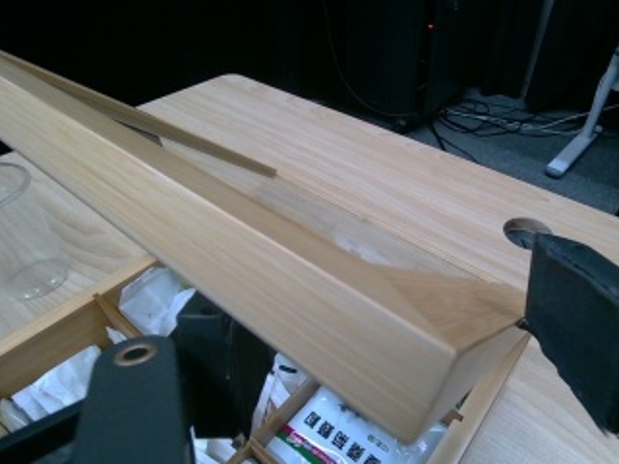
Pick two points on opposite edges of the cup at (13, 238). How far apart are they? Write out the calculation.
Real size ≈ 10.3 cm
Opposite edges: (13, 165), (13, 294)
Apparent size = 294 - 165 = 129 px
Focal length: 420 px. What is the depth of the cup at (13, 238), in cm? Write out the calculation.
Depth = focal length * real size / apparent size = 420 * 10.3 / 129 = 33.5 cm
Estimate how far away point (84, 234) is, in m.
0.395
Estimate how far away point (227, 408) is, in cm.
7.2
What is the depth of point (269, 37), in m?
1.449
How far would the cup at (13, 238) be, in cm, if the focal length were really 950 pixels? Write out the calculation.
Depth = focal length * real size / apparent size = 950 * 10.3 / 129 = 75.9 cm
